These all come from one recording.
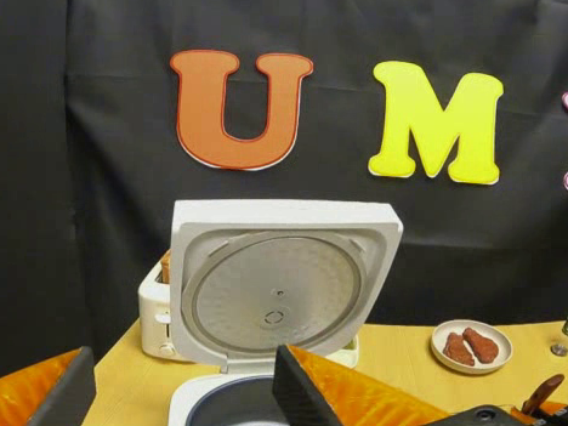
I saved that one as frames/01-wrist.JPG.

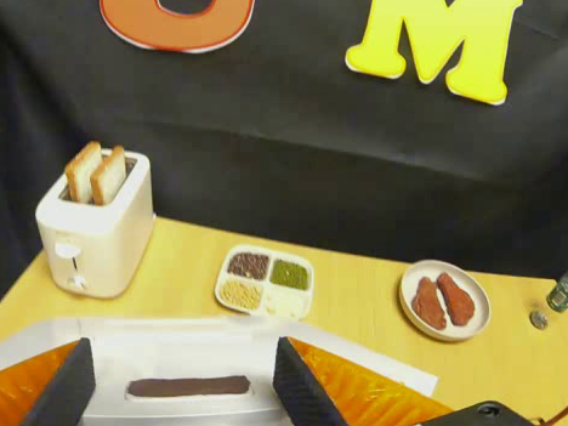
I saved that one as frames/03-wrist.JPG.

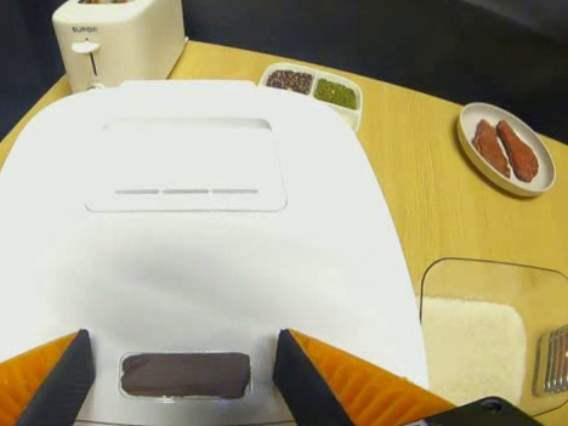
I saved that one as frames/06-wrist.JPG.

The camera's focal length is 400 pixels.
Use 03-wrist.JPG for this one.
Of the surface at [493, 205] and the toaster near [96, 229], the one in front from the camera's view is the toaster near [96, 229].
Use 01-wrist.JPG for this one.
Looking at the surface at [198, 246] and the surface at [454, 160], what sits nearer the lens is the surface at [198, 246].
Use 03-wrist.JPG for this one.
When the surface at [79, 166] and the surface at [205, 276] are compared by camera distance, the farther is the surface at [205, 276].
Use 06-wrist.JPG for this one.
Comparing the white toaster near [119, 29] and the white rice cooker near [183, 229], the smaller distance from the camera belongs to the white rice cooker.
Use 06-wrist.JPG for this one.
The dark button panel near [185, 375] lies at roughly 13.5 cm from the camera.
